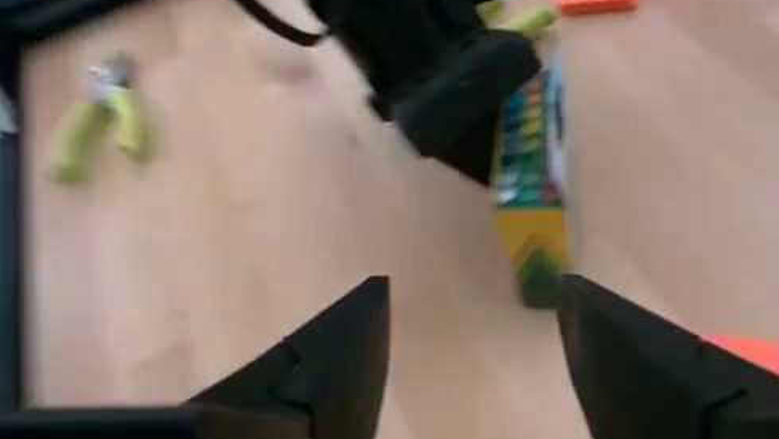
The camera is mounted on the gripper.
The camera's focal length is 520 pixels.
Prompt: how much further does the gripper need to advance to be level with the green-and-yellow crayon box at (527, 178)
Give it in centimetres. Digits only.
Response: 9.8

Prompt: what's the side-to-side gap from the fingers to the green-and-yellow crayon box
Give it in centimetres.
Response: right by 2.7

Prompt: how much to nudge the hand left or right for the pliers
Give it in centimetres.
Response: left by 25.6

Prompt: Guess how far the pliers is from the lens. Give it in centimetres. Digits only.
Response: 39.6

